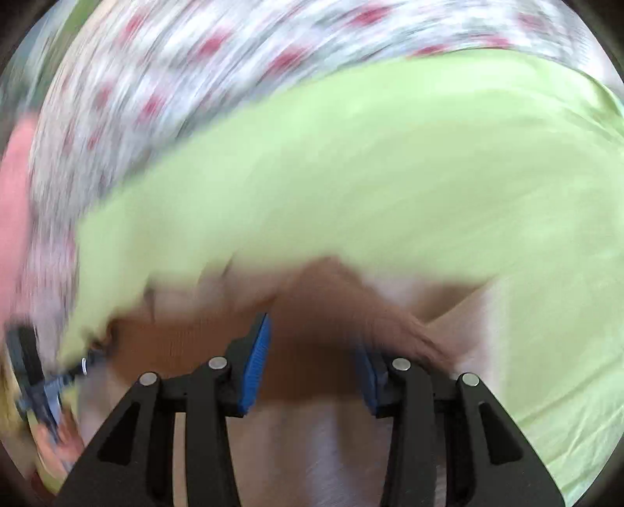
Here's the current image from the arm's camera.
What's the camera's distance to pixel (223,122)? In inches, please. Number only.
10.1
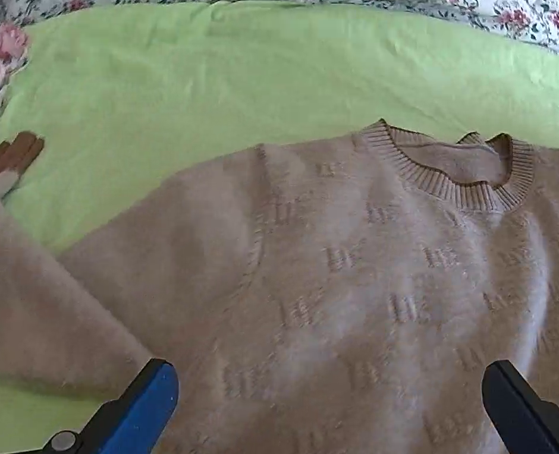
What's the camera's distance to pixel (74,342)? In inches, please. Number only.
6.6
